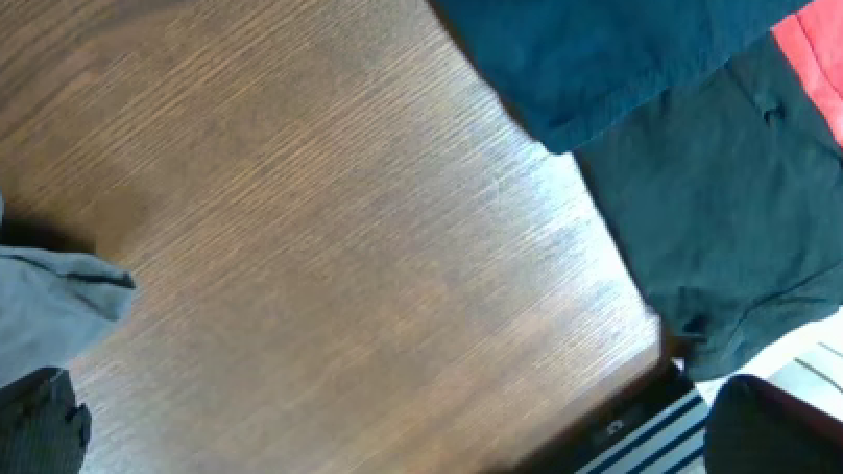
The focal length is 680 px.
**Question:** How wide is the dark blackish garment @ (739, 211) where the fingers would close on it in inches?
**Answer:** 4.7 inches

